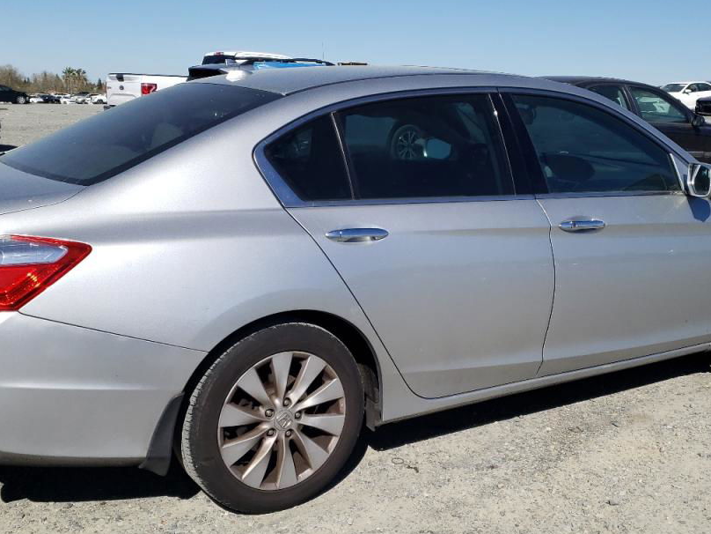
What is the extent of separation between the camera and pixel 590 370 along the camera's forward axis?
13.4 ft

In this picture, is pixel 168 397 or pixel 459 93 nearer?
pixel 168 397

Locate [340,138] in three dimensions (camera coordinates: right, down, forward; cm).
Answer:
(-6, -49, 343)

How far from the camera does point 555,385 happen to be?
4506 mm

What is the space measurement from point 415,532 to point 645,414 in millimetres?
1671

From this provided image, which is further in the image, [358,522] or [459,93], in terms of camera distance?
[459,93]

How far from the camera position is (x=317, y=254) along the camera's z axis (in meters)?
3.18

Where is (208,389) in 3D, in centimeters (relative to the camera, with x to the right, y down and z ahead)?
(-50, 42, 300)

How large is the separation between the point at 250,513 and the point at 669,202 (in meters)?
2.44

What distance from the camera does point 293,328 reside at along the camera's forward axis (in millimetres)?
3151

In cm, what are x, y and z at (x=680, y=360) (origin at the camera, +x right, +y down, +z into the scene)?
(190, 55, 515)

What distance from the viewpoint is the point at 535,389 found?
4.13m

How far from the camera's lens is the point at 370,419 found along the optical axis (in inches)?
139

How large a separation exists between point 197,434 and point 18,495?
0.89 meters

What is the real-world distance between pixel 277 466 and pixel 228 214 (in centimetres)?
93

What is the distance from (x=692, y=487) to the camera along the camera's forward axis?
11.7 ft

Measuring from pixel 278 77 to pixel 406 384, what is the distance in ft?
4.67

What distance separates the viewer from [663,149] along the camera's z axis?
432cm

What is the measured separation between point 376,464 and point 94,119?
1.95m

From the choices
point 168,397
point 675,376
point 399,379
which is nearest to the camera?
point 168,397

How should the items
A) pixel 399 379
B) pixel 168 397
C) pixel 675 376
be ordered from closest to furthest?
pixel 168 397 < pixel 399 379 < pixel 675 376

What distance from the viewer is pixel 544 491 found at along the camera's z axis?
351 cm

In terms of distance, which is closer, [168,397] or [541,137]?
[168,397]
